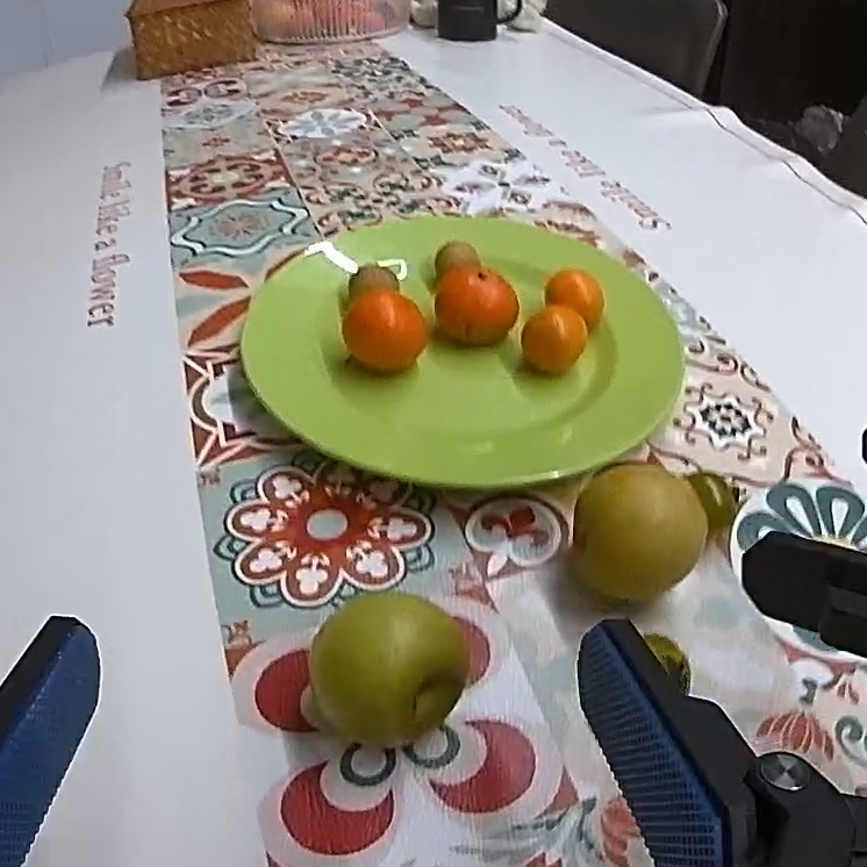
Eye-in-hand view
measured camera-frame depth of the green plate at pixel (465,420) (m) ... 0.316
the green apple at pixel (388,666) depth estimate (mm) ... 193
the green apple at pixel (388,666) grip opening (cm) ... 4.7
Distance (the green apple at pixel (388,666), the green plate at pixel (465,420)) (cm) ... 14.8
